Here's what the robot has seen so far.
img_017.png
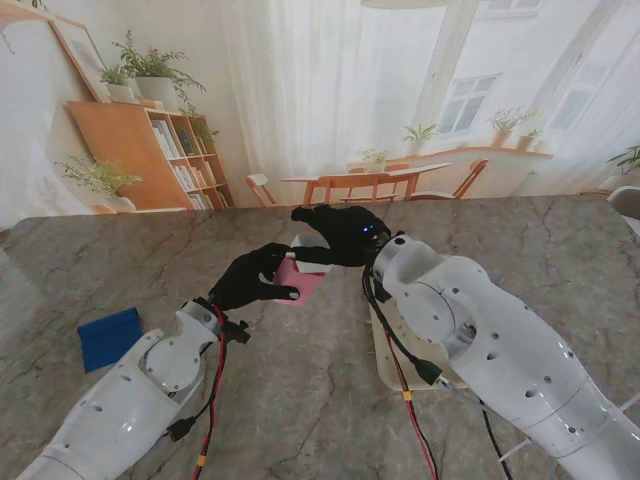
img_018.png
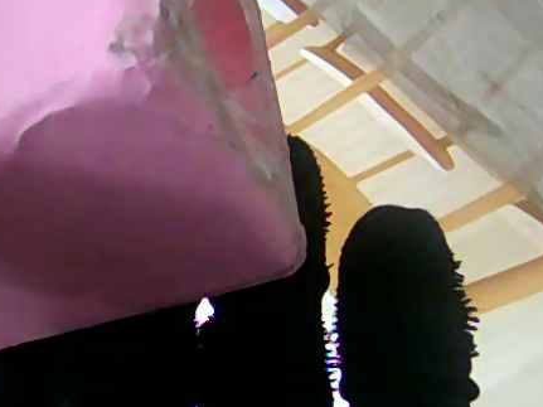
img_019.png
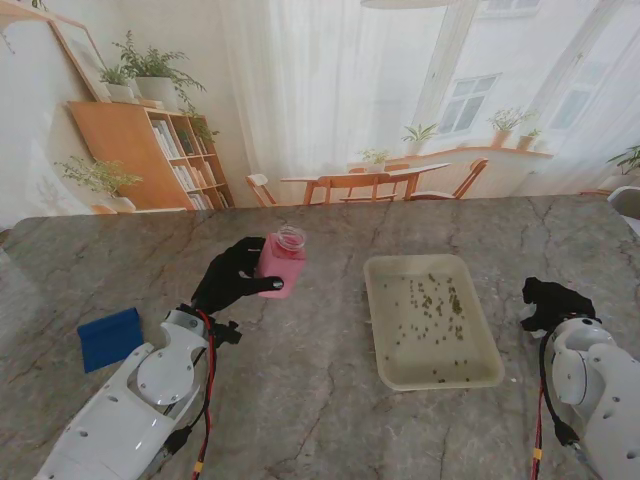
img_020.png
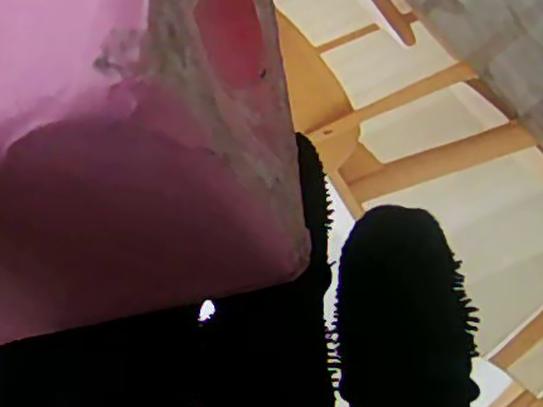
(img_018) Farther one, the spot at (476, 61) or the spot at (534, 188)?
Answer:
The spot at (534, 188).
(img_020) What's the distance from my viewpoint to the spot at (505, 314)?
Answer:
Roughly 411 millimetres.
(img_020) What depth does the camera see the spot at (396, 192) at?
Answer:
Roughly 440 millimetres.
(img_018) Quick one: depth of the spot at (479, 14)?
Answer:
Roughly 338 millimetres.
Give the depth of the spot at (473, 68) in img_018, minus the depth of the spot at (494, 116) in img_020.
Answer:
-83 millimetres.
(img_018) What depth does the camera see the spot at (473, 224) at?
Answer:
Roughly 455 millimetres.
